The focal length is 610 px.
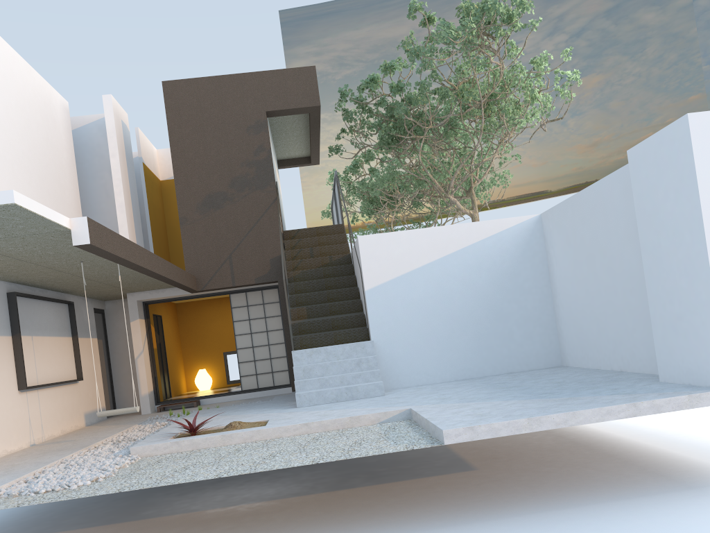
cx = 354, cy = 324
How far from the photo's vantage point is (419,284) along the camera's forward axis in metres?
8.84

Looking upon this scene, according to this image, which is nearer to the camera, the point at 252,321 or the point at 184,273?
the point at 184,273

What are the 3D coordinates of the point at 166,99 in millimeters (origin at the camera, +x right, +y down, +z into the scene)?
(-3338, -3968, 10813)

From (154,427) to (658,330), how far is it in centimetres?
649

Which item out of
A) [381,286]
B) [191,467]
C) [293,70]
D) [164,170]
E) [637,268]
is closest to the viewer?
[191,467]

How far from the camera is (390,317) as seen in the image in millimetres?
8796

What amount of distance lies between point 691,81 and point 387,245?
15.3m

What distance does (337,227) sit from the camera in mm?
11194

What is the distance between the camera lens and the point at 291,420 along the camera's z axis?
662 cm

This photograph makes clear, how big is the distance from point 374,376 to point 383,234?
82.2 inches

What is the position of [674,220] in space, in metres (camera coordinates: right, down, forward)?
(2.77, -0.90, 5.30)

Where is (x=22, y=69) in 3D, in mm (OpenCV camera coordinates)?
(-5091, -3906, 9373)

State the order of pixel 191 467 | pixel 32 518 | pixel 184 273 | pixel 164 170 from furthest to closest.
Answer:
pixel 164 170 → pixel 184 273 → pixel 32 518 → pixel 191 467

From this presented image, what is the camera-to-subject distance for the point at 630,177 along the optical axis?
5.91m

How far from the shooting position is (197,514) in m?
6.16

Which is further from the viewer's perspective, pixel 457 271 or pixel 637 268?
pixel 457 271

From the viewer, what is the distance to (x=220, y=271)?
10.8 m

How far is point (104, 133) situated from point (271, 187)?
3.71 metres

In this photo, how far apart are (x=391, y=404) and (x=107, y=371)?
22.6ft

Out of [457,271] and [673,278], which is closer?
[673,278]

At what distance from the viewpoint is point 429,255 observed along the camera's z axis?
886 cm

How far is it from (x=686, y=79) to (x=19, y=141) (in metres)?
18.7

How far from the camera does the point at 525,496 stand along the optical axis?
5.30m
